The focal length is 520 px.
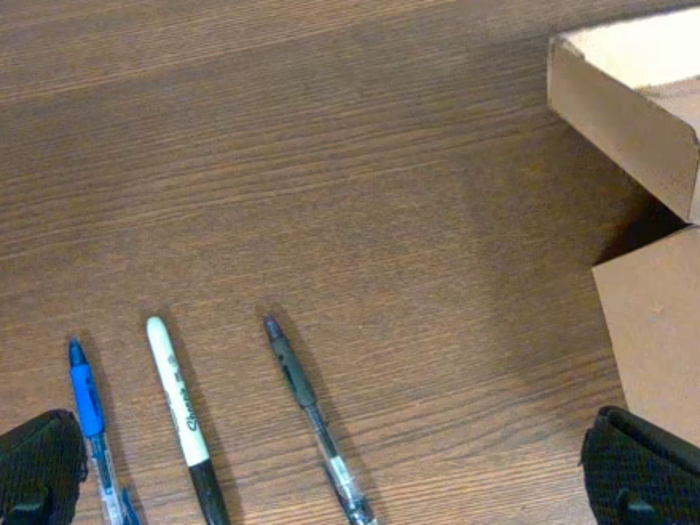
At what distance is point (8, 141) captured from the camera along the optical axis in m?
0.337

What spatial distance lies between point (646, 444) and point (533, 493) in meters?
0.231

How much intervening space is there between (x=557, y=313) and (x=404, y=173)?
0.398 ft

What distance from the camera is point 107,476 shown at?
289 millimetres

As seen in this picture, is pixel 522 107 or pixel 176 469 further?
pixel 522 107

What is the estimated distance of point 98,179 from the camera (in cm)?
32.8

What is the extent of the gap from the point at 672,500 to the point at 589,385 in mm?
236

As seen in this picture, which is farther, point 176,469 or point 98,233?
point 98,233

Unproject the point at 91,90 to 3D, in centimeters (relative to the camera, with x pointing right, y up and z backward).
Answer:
(-17.3, 11.5, -34.0)

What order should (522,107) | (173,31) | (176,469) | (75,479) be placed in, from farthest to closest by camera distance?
(173,31)
(522,107)
(176,469)
(75,479)

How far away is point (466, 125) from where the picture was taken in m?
0.320

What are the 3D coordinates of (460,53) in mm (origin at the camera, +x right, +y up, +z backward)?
(70, 134, -329)

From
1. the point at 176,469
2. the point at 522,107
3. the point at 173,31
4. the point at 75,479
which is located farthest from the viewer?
the point at 173,31

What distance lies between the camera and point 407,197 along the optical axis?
0.314m

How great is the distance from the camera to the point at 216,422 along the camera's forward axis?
0.974 feet

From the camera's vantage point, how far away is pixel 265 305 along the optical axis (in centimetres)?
30.7

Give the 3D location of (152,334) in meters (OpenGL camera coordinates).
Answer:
(-0.115, -0.042, -0.300)

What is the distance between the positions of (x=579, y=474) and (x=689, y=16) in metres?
0.261

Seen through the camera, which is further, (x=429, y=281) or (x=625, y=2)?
(x=625, y=2)

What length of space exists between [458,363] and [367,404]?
57 mm

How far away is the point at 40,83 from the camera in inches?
13.50

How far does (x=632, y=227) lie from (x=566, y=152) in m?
0.058

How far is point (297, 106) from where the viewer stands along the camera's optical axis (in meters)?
0.329
